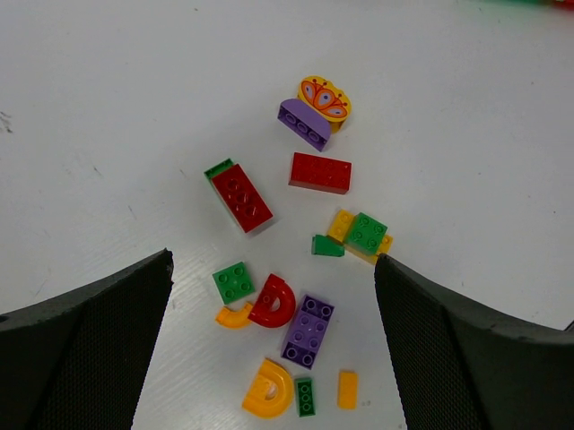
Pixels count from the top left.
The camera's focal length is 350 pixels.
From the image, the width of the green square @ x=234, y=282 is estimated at 3 cm.
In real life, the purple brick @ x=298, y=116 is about 6 cm long.
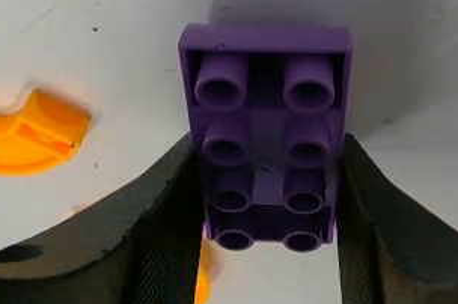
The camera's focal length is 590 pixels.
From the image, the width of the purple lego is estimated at 3 cm.
